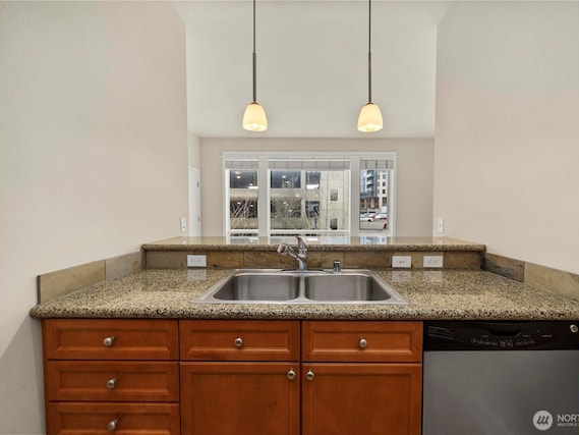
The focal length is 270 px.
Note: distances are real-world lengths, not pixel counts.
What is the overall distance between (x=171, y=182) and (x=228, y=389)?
1.45m

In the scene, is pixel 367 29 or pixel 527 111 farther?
pixel 367 29

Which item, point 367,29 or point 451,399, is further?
point 367,29

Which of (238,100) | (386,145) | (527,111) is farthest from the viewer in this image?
(386,145)

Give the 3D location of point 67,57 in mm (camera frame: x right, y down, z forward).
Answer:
(-889, -643, 1122)

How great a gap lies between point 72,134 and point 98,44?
47 cm

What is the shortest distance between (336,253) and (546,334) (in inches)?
37.7

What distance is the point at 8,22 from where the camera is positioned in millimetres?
935

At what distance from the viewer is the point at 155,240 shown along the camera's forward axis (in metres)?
1.76

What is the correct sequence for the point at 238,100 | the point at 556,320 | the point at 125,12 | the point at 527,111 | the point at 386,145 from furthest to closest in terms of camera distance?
1. the point at 386,145
2. the point at 238,100
3. the point at 125,12
4. the point at 527,111
5. the point at 556,320

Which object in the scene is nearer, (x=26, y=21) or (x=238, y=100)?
(x=26, y=21)

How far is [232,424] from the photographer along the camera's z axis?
1.00 meters

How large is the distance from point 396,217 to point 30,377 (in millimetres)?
5083

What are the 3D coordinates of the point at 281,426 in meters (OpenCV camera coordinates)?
(-0.03, 0.77, 0.99)

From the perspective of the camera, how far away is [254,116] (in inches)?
74.5

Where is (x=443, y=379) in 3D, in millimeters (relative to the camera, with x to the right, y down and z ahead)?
(562, 589, 954)

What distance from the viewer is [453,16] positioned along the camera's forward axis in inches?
69.7

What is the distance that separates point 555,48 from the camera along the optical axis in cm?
102

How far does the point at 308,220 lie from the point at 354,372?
4273 millimetres

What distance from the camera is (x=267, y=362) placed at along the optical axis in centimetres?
99

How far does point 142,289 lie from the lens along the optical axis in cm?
124

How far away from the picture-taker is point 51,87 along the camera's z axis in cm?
106

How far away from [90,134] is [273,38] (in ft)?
5.26
